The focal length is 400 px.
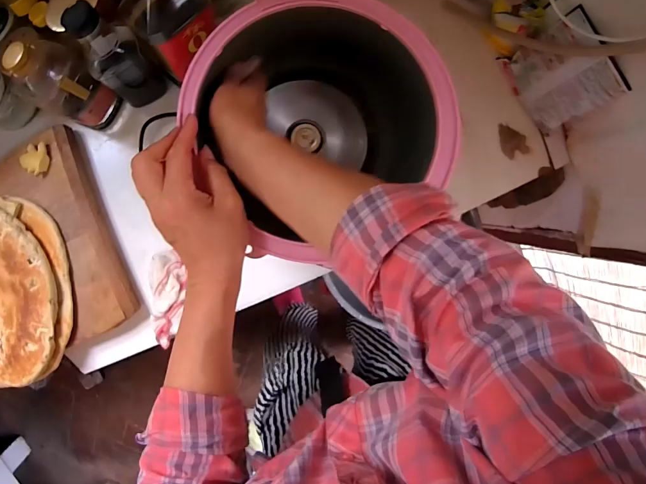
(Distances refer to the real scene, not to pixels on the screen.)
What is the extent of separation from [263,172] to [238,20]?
14.9 cm

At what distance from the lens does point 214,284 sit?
0.29m

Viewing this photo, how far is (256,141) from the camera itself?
12.00 inches

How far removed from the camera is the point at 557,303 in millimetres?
201

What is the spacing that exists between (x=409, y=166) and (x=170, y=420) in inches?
15.67

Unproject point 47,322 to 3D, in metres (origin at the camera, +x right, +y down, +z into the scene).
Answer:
(-0.386, 0.111, 0.447)

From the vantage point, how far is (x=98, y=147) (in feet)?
1.66

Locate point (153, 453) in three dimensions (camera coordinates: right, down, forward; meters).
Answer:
(-0.140, 0.175, 0.273)

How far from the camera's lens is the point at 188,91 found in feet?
1.01

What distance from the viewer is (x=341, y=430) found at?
0.892ft

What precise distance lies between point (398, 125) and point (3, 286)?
1.933ft

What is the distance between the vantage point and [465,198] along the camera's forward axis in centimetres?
59.6

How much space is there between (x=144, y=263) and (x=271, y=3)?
15.10 inches

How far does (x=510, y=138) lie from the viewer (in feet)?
1.88

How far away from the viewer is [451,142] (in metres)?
0.35

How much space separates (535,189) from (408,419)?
0.58m

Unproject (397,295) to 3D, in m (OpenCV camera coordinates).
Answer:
(0.045, 0.033, 0.237)

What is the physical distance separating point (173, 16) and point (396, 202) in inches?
11.05
